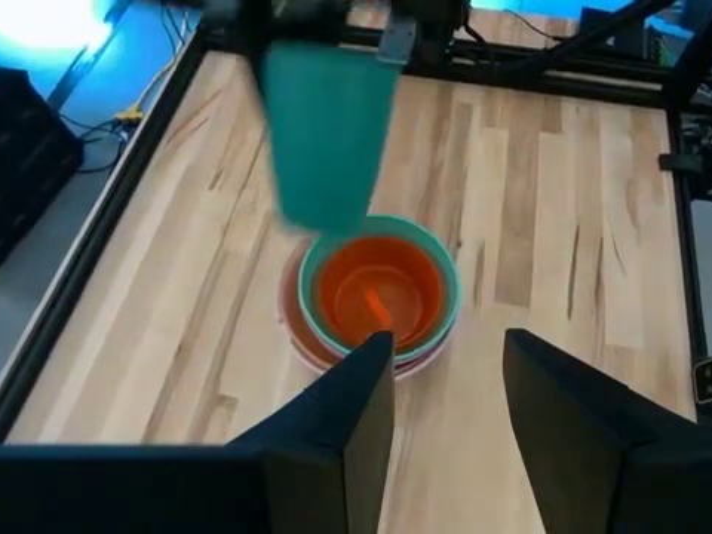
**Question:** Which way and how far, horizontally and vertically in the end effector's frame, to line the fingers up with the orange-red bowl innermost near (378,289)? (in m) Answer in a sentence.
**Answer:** It's 0.028 m to the left and 0.139 m down in the gripper's frame.

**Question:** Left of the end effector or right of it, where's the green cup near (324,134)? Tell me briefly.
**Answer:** I'd say left.

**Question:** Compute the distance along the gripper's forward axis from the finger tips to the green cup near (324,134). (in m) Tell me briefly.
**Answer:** 0.182 m forward.

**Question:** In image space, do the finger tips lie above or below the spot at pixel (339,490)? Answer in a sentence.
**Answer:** The finger tips appear above the spot at pixel (339,490) in the 2D image.

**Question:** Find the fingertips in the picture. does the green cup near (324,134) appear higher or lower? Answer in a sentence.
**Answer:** The green cup near (324,134) is higher in the picture.

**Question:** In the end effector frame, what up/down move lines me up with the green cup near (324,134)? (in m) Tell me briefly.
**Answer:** Jog 0.036 m up.

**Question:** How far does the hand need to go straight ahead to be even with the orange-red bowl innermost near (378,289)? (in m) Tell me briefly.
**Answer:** 0.380 m in the pointing direction.

